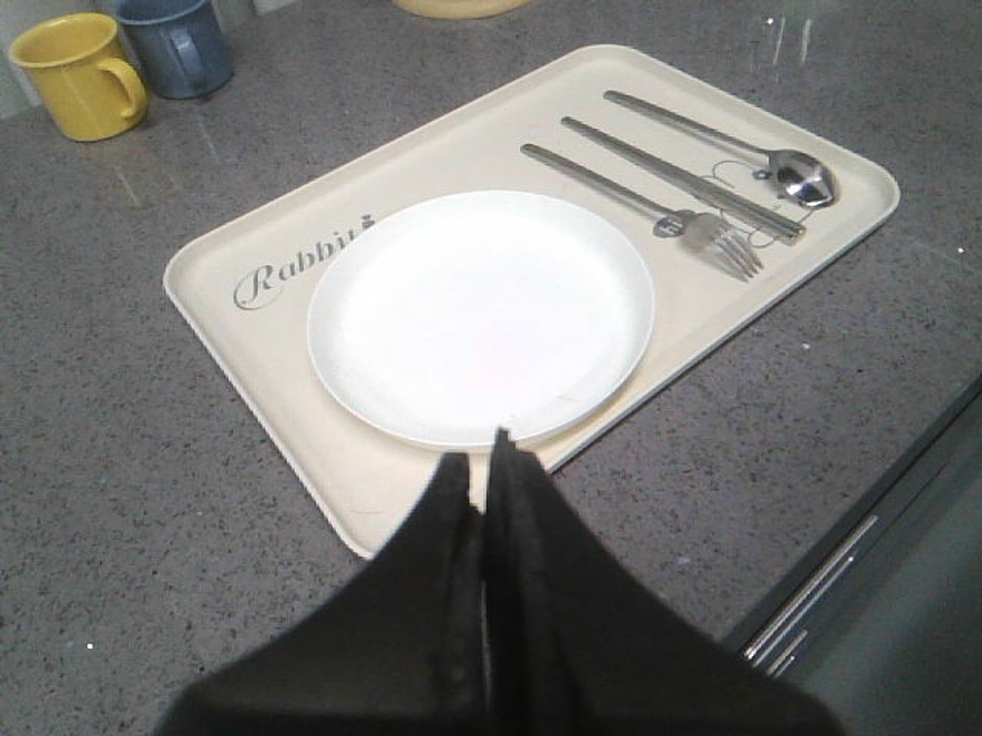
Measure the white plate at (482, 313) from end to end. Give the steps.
Physical span ≈ 18.0 cm
Edge pixels: (309, 320), (652, 320)
Apparent span = 652 - 309 = 343 px
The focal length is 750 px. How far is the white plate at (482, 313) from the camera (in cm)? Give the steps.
Depth = focal length * physical span / apparent span = 750 * 18.0 / 343 = 39.4 cm
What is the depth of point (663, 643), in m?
0.07
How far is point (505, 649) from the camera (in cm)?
8.6
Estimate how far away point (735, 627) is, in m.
0.30
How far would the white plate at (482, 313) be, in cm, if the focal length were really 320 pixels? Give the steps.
Depth = focal length * physical span / apparent span = 320 * 18.0 / 343 = 16.8 cm
